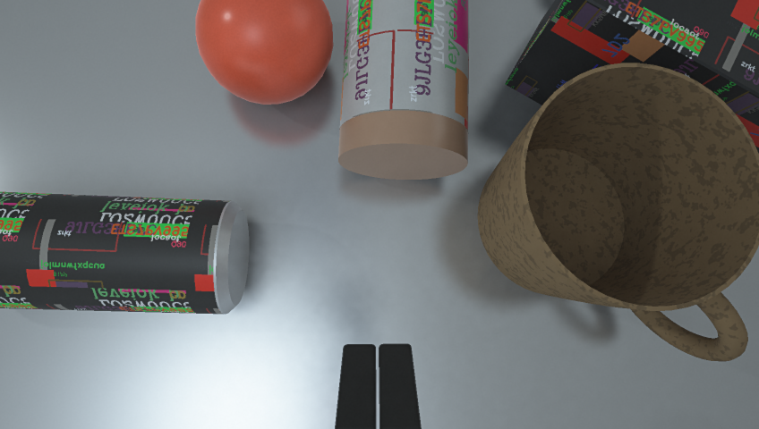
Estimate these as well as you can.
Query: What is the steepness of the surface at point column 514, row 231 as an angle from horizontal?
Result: 86 degrees.
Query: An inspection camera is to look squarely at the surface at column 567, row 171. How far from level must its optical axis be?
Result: 90 degrees.
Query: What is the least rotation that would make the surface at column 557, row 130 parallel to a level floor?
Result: 85 degrees.
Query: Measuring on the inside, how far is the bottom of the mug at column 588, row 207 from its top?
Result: 8.6 cm.
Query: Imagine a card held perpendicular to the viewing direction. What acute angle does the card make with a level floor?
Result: 11 degrees.
